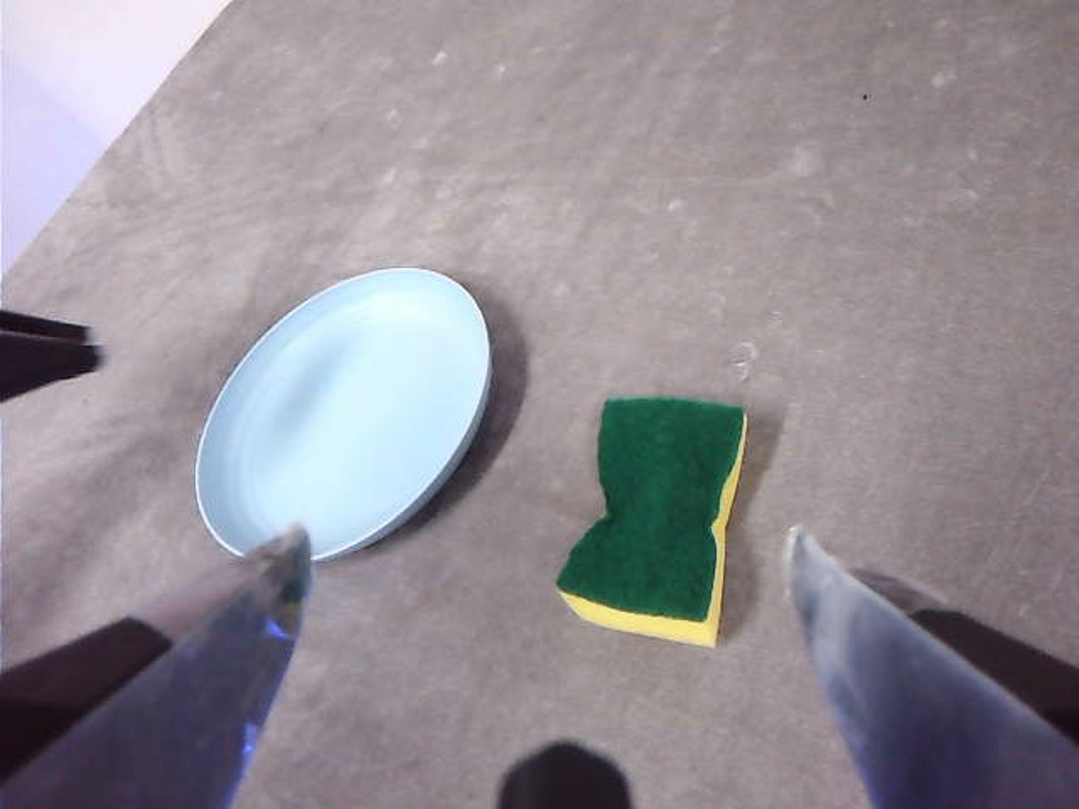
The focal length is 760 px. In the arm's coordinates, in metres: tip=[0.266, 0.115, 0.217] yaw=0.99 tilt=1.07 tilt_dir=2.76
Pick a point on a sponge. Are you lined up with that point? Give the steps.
Sponge: at (643, 573)
Spot straight below the gripper: (737, 793)
Offset right in the image ~ -0.021 m
Offset up in the image ~ 0.074 m
Image right, in the arm's axes = (cos(yaw), sin(yaw)) = (cos(0.99), sin(0.99)) = (0.549, 0.836)
Image up, in the arm's axes = (-sin(yaw), cos(yaw)) = (-0.836, 0.549)
Move = offset right * image right + offset up * image up = -0.021 * (0.549, 0.836) + 0.074 * (-0.836, 0.549) = (-0.073, 0.023) m
Target = tip + move = (0.266, 0.115) + (-0.073, 0.023) = (0.193, 0.138) m
Length of the move = sqrt((-0.073)**2 + 0.023**2) = 0.077 m
Lined up (within 0.02 m)? 0.077 >= 0.02, so no
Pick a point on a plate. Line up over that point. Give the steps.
Plate: at (349, 412)
Spot straight below the gripper: (737, 793)
Offset right in the image ~ -0.206 m
Offset up in the image ~ 0.225 m
Image right, in the arm's axes = (cos(yaw), sin(yaw)) = (cos(0.99), sin(0.99)) = (0.549, 0.836)
Image up, in the arm's axes = (-sin(yaw), cos(yaw)) = (-0.836, 0.549)
Move = offset right * image right + offset up * image up = -0.206 * (0.549, 0.836) + 0.225 * (-0.836, 0.549) = (-0.301, -0.049) m
Target = tip + move = (0.266, 0.115) + (-0.301, -0.049) = (-0.035, 0.066) m
Length of the move = sqrt((-0.301)**2 + (-0.049)**2) = 0.305 m
Lined up before moving (within 0.02 m)? 0.305 >= 0.02, so no
